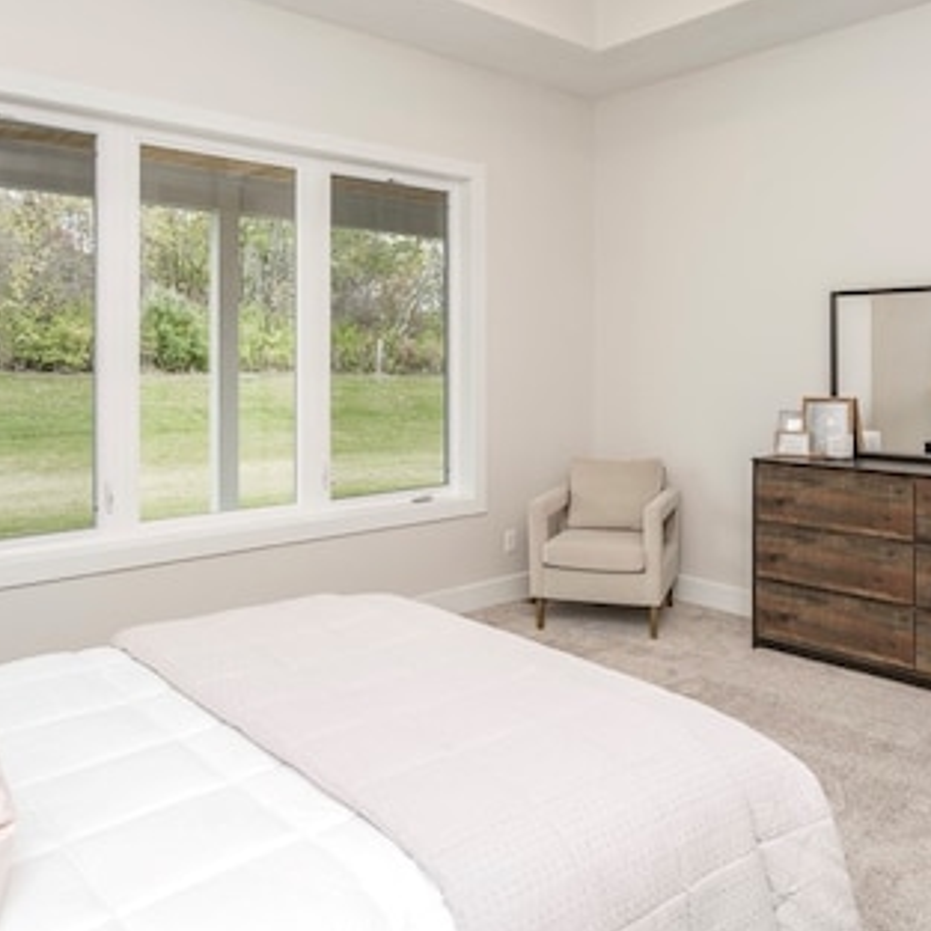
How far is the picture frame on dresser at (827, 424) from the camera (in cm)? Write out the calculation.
Edges: (830, 397), (830, 459)
Real span ~ 26.9 cm
Apparent span = 459 - 397 = 62 px
Focal length ~ 940 px
Distance from the camera = focal length * real span / apparent span = 940 * 26.9 / 62 = 407.8 cm
